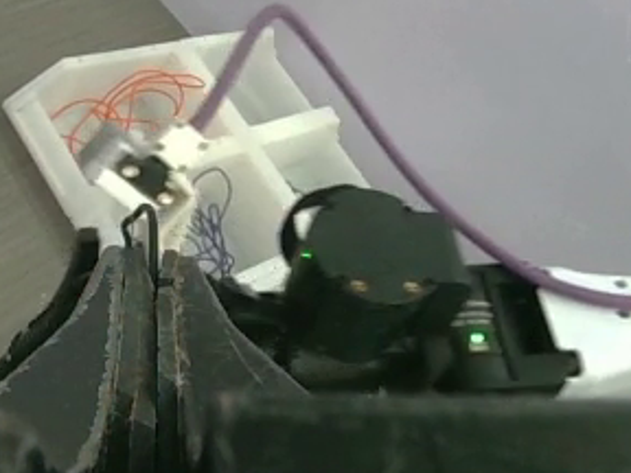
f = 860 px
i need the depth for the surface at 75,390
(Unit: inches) 3.2 in.
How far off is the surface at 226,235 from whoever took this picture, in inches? 32.0 in.
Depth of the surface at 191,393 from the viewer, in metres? 0.082 m.
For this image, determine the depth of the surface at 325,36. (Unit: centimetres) 93.7 cm.
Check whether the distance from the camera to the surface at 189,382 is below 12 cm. Yep.
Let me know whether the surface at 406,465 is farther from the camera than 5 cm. Nope.
